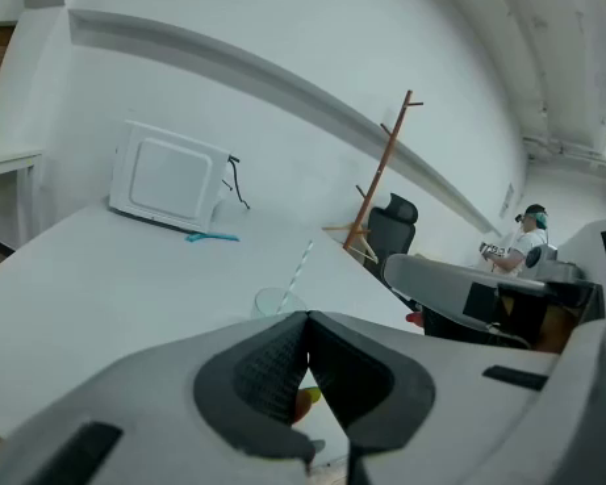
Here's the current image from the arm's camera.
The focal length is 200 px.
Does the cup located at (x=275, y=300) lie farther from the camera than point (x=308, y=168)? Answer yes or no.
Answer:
No.
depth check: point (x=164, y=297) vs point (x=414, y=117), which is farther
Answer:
point (x=414, y=117)
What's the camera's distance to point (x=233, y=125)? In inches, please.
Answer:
34.9
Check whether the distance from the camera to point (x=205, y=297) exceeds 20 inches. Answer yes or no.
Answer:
No.
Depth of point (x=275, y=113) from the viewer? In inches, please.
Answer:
36.5
